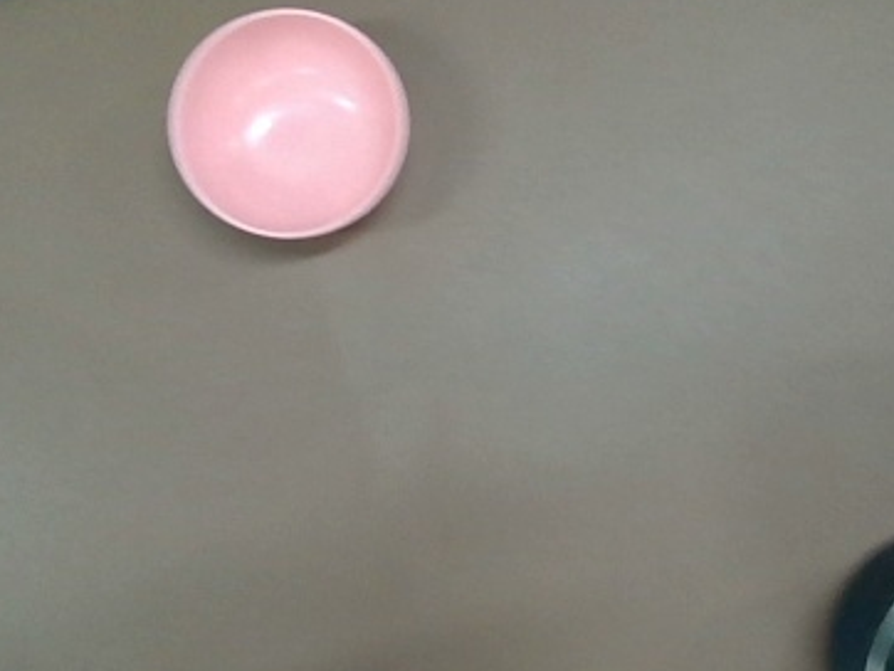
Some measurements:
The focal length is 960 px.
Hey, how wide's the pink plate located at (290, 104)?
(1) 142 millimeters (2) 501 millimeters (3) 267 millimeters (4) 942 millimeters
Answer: (1) 142 millimeters
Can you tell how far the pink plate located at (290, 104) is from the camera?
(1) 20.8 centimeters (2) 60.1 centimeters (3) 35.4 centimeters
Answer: (2) 60.1 centimeters
